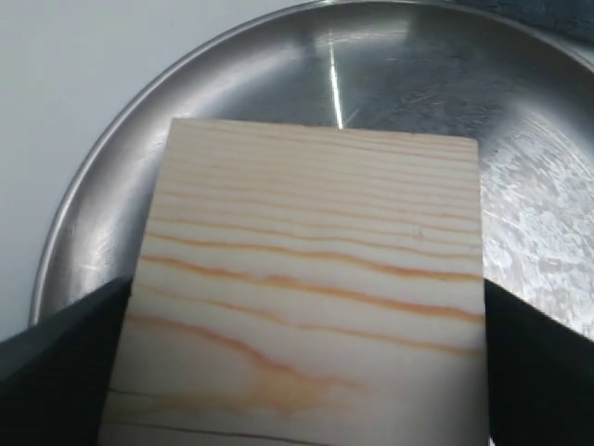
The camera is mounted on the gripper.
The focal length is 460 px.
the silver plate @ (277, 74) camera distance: 20.8cm.
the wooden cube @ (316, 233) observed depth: 11.4cm.
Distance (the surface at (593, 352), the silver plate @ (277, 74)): 16.5cm.
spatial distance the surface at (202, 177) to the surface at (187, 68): 10.3cm.
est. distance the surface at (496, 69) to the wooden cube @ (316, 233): 13.8cm.
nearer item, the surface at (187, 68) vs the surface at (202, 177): The surface at (202, 177).
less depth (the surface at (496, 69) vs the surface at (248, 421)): The surface at (248, 421).
